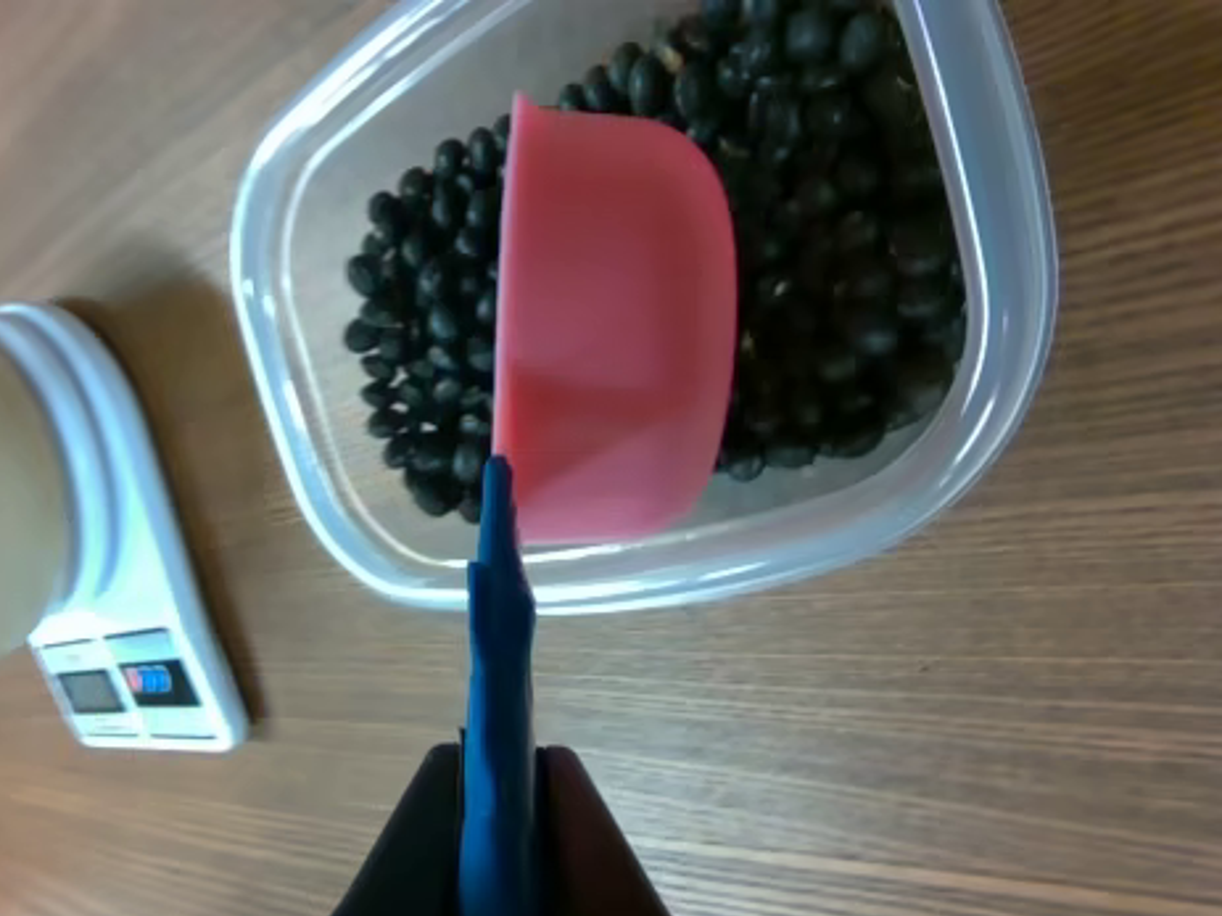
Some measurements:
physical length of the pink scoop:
68 millimeters
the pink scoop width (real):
37 millimeters
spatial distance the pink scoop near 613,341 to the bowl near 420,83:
82 millimeters
